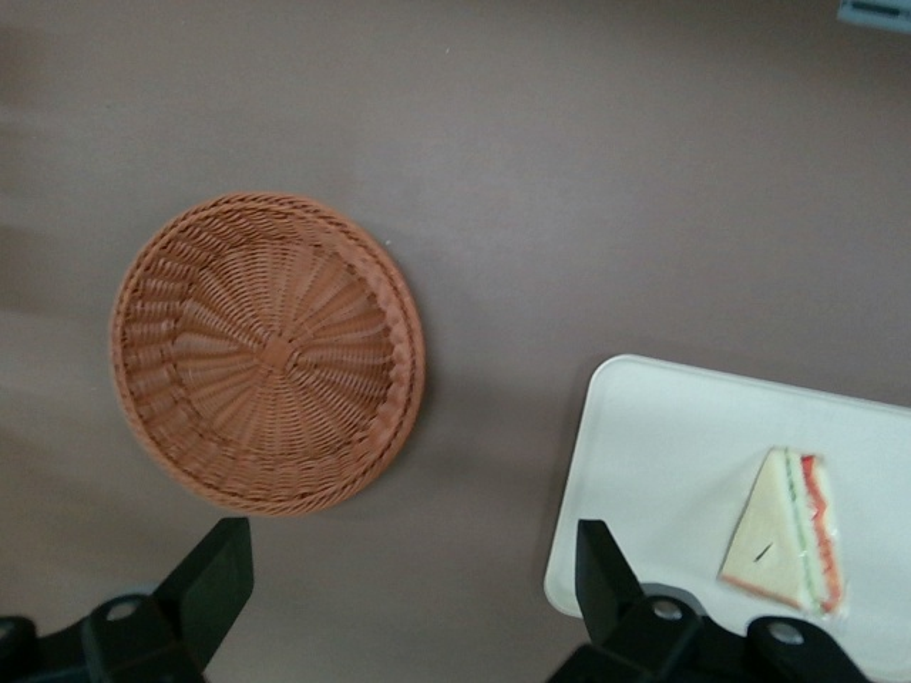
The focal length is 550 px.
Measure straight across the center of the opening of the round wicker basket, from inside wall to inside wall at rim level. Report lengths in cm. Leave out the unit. 27
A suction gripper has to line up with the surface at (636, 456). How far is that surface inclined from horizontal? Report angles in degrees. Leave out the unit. 0
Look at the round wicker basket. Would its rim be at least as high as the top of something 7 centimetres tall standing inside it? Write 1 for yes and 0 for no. 0
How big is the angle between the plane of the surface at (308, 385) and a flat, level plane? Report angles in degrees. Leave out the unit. 0
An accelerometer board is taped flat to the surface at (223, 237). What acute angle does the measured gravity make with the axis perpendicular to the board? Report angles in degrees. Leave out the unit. 58
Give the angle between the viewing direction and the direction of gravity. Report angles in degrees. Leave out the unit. 7
